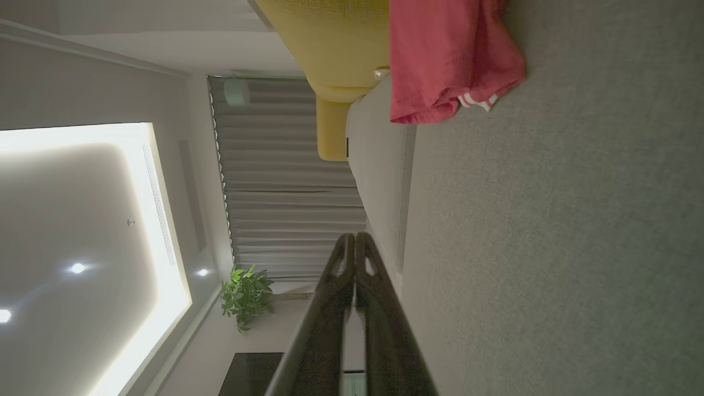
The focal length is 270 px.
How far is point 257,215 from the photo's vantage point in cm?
404.8

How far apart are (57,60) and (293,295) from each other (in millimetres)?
3207

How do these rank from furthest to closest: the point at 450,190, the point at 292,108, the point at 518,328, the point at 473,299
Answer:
the point at 292,108 > the point at 450,190 > the point at 473,299 > the point at 518,328

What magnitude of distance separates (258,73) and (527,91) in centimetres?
364.7

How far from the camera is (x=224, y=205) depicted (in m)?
3.935

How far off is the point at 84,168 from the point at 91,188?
0.162 meters

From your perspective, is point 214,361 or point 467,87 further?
point 214,361

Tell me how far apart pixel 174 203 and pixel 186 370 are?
1.881 m

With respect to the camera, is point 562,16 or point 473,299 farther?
point 473,299

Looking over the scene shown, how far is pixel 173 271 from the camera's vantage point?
3.161 metres

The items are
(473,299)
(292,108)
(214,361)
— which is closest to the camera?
(473,299)

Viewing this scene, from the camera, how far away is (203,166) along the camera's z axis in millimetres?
3719

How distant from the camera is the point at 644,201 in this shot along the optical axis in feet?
0.331

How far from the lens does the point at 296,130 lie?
3.677 m

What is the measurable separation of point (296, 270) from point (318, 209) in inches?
43.78

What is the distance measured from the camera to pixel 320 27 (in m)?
0.525

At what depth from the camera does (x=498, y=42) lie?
0.160 metres

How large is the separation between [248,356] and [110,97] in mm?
2782

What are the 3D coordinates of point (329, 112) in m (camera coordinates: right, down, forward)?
(-0.231, -1.085, 2.731)

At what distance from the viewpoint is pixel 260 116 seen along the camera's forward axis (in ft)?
11.777

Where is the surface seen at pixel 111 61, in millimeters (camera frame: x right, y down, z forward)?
(-1957, -1289, 2099)

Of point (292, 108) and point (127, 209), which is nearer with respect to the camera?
point (127, 209)

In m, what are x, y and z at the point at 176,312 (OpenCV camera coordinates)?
(-2.119, 1.123, 3.215)
